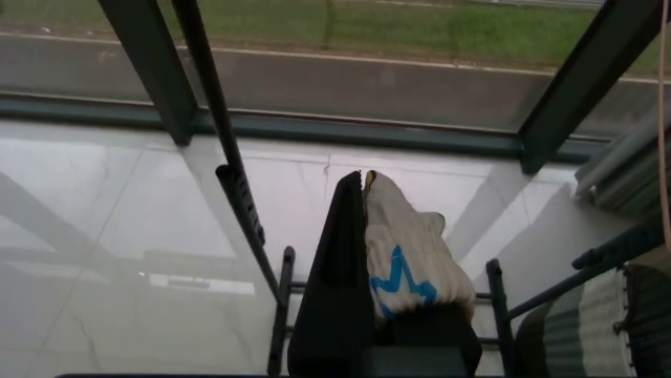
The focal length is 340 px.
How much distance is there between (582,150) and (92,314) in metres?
1.973

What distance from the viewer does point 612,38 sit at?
1.036 m

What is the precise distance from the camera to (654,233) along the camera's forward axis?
1.915 feet

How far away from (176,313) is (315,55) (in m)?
1.016

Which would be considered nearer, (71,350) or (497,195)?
(71,350)

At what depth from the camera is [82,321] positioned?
1089mm

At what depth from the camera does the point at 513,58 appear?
1207 millimetres

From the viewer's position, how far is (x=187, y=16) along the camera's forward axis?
0.310 meters

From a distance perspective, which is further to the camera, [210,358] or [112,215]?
[112,215]

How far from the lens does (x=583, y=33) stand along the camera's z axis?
1.130 meters

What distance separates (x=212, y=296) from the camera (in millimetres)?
1145

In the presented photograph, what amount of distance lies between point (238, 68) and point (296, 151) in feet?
1.325

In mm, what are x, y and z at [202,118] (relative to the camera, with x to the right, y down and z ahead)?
(-571, -318, 1511)

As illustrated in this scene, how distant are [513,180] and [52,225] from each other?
1830 millimetres

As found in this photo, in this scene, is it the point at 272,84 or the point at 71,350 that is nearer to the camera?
the point at 71,350

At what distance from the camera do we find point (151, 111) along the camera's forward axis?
1.522 m

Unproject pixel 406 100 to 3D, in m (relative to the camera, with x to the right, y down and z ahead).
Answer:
(0.305, -0.366, 1.394)

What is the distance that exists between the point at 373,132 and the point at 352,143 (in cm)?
10.1

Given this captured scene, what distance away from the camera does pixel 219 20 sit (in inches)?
46.19

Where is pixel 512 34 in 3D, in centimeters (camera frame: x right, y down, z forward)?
(60.9, -52.4, 113.8)

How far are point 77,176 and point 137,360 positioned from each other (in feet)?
2.663
